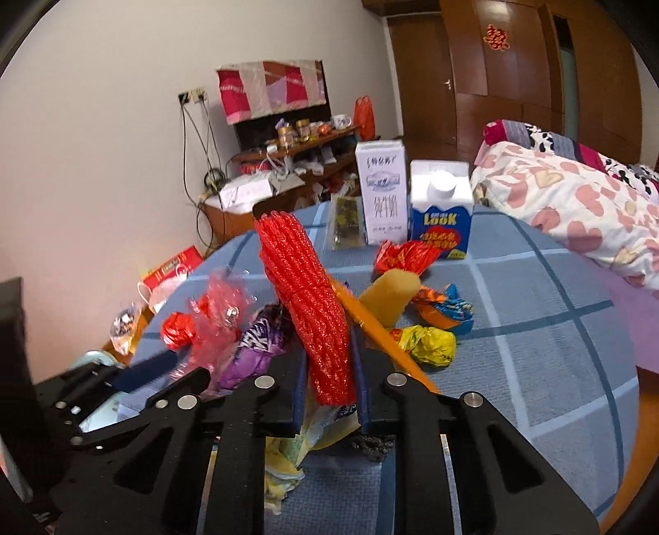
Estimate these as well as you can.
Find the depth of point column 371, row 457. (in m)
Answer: 0.125
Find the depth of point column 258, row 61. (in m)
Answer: 1.094
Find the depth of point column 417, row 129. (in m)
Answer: 3.223
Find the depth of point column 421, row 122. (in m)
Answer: 3.118
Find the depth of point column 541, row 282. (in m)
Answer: 0.214
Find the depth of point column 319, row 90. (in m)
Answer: 1.570
